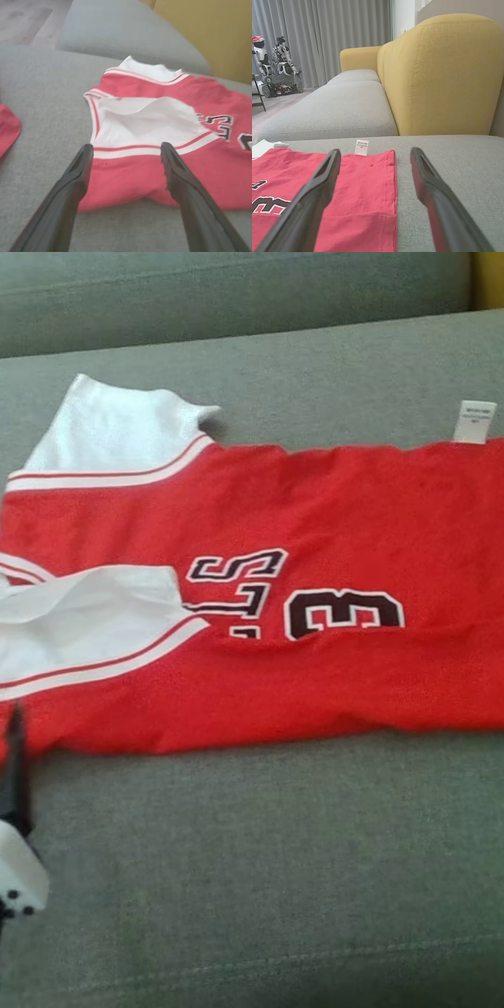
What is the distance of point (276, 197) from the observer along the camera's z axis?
0.253 metres

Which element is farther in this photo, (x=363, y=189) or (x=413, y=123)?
(x=413, y=123)

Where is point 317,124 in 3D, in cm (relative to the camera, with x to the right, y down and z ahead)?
(-23.3, -0.5, 66.6)

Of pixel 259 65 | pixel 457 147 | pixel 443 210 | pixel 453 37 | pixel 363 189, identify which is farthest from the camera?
pixel 259 65

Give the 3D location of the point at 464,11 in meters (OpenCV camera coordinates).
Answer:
(0.388, -0.513, 0.818)

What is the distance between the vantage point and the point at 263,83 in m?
3.072

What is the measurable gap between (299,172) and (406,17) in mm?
2252

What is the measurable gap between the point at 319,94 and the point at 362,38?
285.0cm

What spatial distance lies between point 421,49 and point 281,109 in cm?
218.8

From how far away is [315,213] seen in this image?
6.9 centimetres

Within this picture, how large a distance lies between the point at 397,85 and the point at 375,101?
0.211 m

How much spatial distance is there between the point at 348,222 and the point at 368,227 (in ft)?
0.083

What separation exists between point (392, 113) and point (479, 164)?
58.6 cm

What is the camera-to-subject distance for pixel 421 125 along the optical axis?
0.598m

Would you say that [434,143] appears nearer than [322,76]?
Yes

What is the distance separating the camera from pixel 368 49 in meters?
2.768

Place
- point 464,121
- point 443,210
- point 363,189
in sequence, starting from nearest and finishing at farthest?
point 443,210, point 363,189, point 464,121

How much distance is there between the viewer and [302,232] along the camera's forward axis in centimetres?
5.8

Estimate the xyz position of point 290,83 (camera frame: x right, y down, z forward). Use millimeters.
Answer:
(-1632, -792, 3269)

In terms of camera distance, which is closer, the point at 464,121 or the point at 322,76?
the point at 464,121

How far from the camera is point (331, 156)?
0.099 meters

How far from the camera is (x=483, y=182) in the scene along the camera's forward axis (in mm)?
282

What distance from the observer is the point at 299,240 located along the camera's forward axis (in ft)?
0.183
